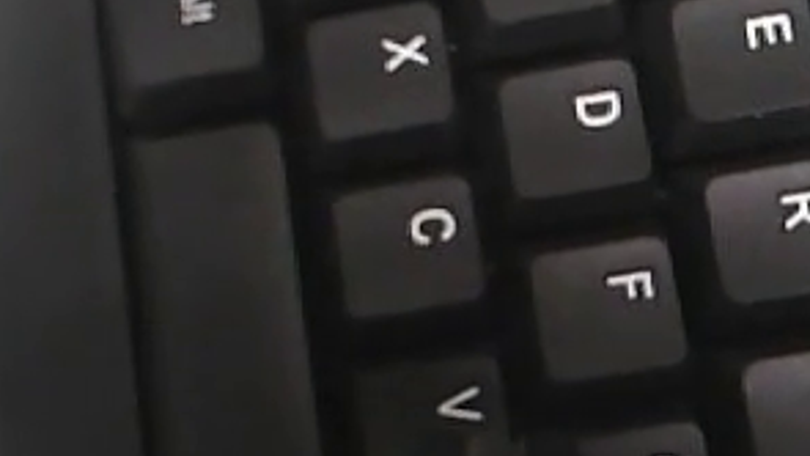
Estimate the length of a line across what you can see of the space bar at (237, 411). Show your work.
Real size ≈ 1.7 cm
Endpoints: (149, 421), (313, 404)
Size in the image = √((313 − 149)² + (421 − 404)²) = 165 px
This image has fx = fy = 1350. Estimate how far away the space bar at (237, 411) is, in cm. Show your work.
Distance = focal length × real size / size in the image = 1350 × 1.7 / 165 = 13.9 cm
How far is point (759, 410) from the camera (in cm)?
13.2
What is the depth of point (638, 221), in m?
0.138
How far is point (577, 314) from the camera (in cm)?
13.5
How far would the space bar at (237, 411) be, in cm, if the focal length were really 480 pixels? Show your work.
Distance = focal length × real size / size in the image = 480 × 1.7 / 165 = 4.9 cm
